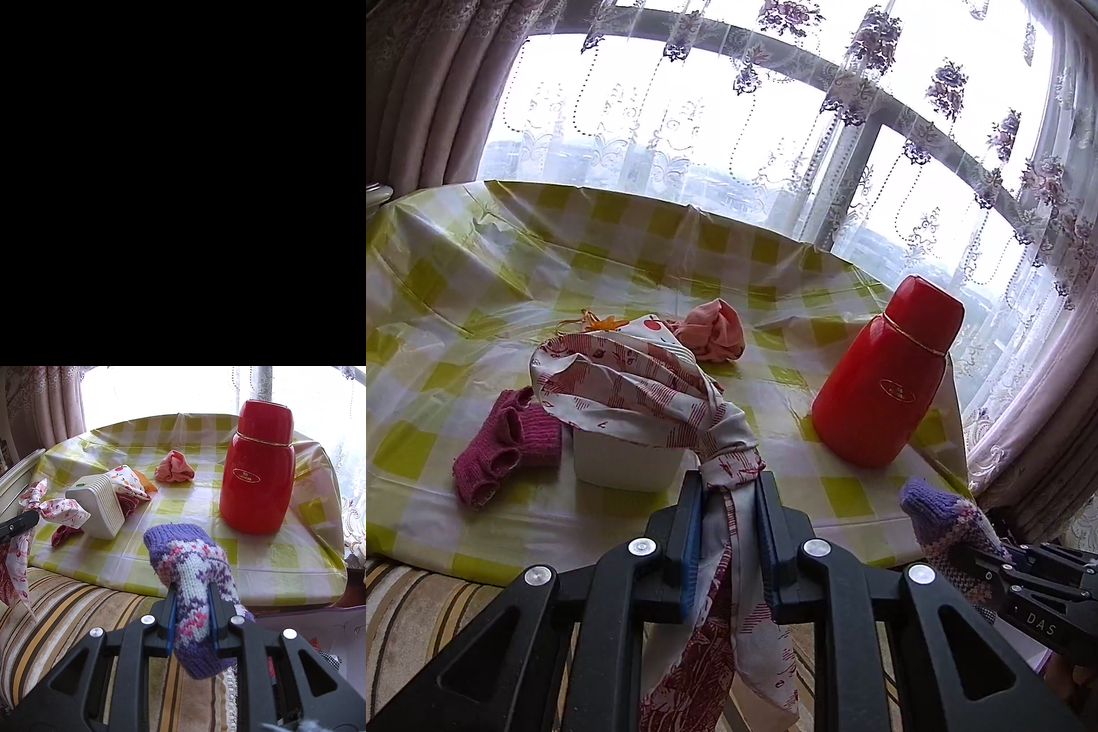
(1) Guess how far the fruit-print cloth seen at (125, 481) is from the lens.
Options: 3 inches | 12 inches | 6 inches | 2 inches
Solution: 12 inches
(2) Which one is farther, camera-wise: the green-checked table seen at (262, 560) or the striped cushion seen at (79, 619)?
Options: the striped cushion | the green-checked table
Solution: the green-checked table
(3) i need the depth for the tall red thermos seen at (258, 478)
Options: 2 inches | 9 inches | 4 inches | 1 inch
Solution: 9 inches
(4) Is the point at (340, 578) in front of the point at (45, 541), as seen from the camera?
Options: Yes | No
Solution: Yes
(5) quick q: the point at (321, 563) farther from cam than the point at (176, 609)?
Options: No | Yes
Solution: Yes
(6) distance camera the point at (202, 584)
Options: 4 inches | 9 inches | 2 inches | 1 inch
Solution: 4 inches
